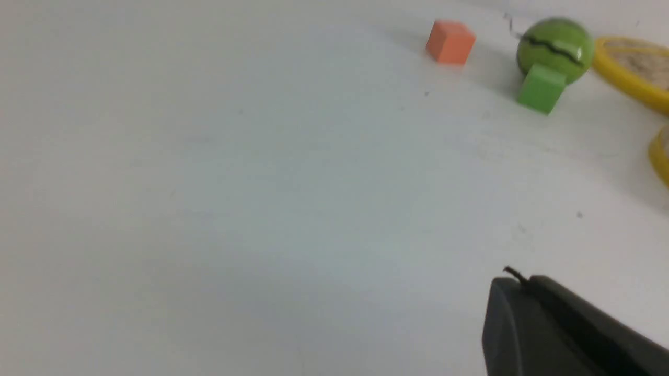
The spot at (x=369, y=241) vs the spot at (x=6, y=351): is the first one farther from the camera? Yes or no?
Yes.
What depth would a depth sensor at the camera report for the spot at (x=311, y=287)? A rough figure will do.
25 centimeters.
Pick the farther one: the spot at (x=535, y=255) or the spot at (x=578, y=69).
The spot at (x=578, y=69).
